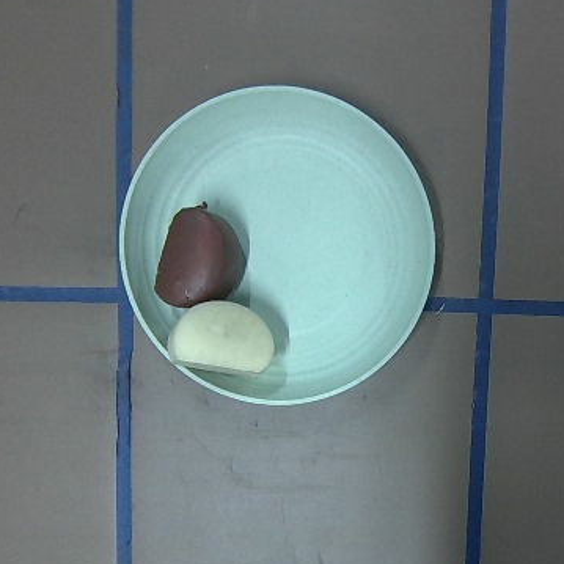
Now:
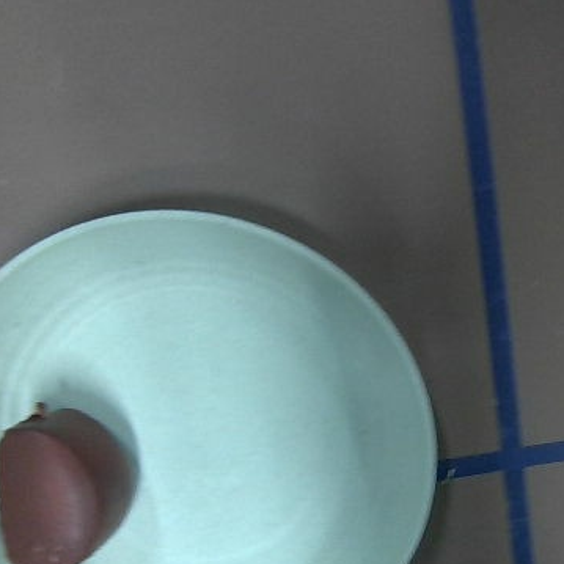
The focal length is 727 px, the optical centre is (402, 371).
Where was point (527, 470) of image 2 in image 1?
[493, 316]
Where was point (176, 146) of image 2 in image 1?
[313, 63]
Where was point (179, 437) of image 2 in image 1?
[273, 244]
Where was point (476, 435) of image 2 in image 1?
[463, 285]
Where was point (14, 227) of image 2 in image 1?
[207, 93]
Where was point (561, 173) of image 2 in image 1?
[544, 122]
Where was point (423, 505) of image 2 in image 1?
[420, 309]
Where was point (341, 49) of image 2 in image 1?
[422, 24]
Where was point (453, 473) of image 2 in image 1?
[443, 308]
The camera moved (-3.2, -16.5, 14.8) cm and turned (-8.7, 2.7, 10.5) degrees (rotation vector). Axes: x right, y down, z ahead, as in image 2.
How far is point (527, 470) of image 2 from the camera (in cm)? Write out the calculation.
In image 1: (493, 316)
Lens distortion: small
Without the rotation = (493, 316) rotated by (8.7, -2.7, -10.5) degrees = (438, 191)
Disparity in y = 191 - 470 = -279 px
Pixels from centre = 191 - 371 = -180 px
Depth = (focal length * move down - pixels from centre * move ahead) / disparity = (727 * (-16.5) - (-180) * 14.8) / (-279) = (-11995.5 - (-2664)) / (-279) = -9331.5 / (-279) = 33.4 cm
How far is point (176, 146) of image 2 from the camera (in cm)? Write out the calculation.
In image 1: (313, 63)
Lens distortion: small
Without the rotation = (313, 63) rotated by (8.7, -2.7, -10.5) degrees = (199, -53)
Disparity in y = -53 - 146 = -199 px
Pixels from centre = -53 - 371 = -424 px
Depth = (focal length * move down - pixels from centre * move ahead) / disparity = (727 * (-16.5) - (-424) * 14.8) / (-199) = (-11995.5 - (-6275.2)) / (-199) = -5720.3 / (-199) = 28.7 cm
